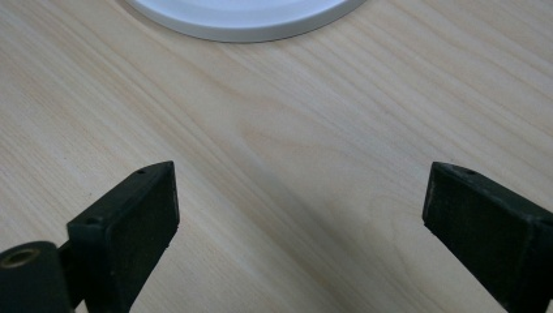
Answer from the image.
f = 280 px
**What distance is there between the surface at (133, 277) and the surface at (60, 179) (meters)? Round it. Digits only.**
0.12

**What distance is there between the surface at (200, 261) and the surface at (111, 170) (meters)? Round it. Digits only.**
0.07

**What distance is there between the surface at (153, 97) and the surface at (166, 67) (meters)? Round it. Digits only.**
0.02

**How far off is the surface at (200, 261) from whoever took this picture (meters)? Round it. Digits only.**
0.14

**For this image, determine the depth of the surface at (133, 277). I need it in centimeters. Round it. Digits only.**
7

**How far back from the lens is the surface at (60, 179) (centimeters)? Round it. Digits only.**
15

